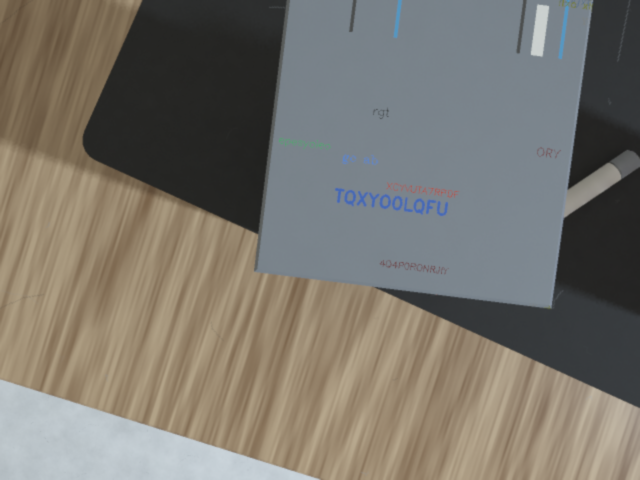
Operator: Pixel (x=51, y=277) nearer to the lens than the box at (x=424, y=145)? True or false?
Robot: false
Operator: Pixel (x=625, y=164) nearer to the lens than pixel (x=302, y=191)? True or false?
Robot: false
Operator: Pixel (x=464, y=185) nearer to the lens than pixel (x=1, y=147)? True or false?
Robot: true
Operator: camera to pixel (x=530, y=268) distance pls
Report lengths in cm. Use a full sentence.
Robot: The depth of pixel (x=530, y=268) is 14.4 centimetres.
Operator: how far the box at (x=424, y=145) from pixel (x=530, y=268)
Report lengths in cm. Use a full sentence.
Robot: The actual distance between the box at (x=424, y=145) and pixel (x=530, y=268) is close to 3.8 centimetres.
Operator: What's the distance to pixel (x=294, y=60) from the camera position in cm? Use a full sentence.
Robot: The camera depth at pixel (x=294, y=60) is 14.2 centimetres.
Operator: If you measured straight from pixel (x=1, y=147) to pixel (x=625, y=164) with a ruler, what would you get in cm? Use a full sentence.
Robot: From pixel (x=1, y=147) to pixel (x=625, y=164) it is 33.9 centimetres.
